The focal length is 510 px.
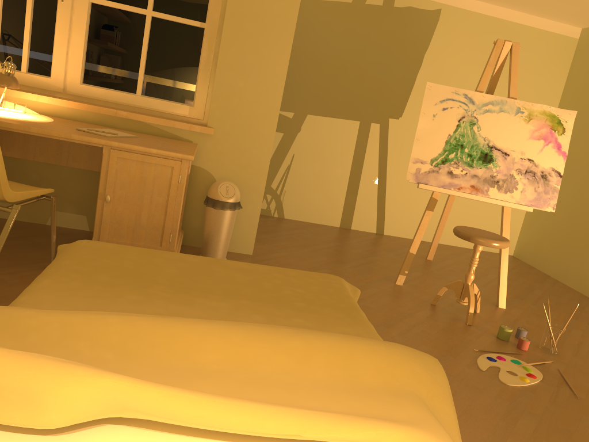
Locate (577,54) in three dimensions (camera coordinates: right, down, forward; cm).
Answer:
(282, -166, 510)

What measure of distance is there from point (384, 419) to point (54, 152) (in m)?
2.85

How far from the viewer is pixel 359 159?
5.07 meters

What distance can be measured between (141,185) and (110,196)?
17 centimetres

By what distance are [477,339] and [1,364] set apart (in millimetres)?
2607

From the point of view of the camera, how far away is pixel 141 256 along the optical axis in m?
1.92

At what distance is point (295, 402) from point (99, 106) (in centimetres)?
266

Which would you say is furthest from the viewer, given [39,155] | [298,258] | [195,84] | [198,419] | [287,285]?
[298,258]

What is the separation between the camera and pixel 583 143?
4.81m

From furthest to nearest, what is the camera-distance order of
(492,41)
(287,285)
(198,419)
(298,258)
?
1. (492,41)
2. (298,258)
3. (287,285)
4. (198,419)

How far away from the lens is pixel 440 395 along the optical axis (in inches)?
54.5

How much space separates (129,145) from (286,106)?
7.84 ft

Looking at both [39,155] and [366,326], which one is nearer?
[366,326]

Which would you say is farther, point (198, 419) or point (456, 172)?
point (456, 172)

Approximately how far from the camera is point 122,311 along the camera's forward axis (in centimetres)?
145

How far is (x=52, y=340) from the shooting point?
3.94ft

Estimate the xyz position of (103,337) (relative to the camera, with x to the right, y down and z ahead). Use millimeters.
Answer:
(-462, 281, 1232)

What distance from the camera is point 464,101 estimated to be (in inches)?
142

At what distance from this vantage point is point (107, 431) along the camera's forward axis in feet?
3.33

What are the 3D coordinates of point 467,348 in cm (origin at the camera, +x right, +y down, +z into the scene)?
(95, 70, 280)

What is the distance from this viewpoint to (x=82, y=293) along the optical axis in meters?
1.51

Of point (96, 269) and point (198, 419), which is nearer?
point (198, 419)

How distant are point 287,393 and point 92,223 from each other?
104 inches
